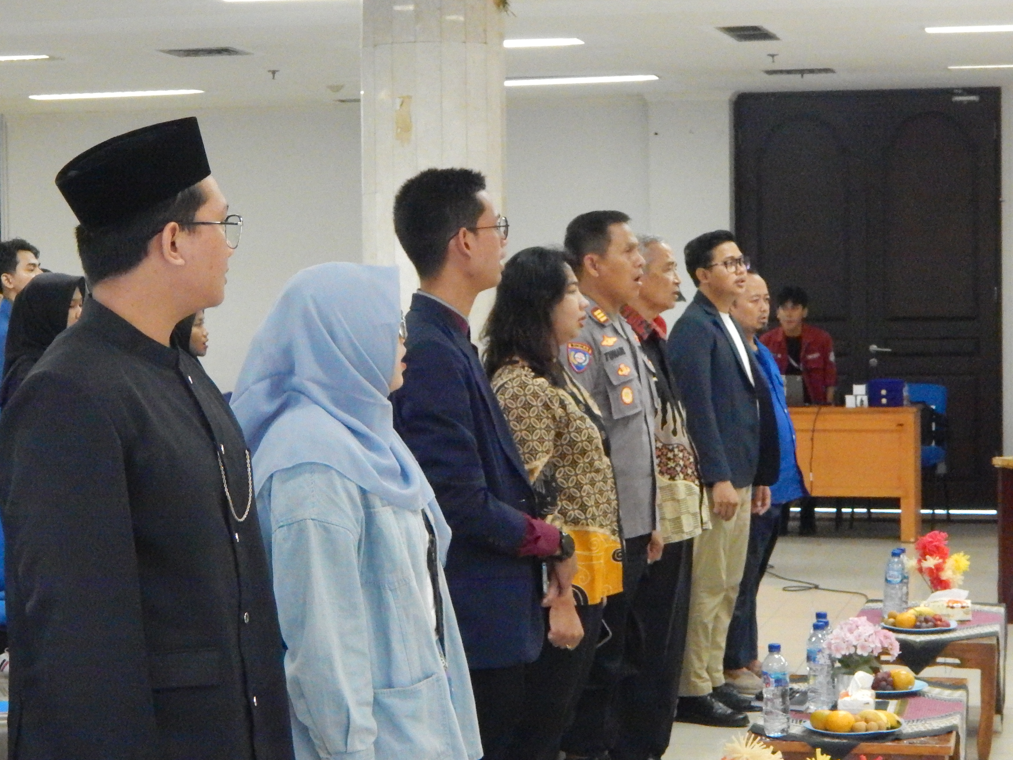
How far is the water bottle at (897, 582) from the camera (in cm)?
849.7
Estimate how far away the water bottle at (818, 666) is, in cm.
677.3
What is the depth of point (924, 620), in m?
8.16
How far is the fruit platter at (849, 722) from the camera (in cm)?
647.9
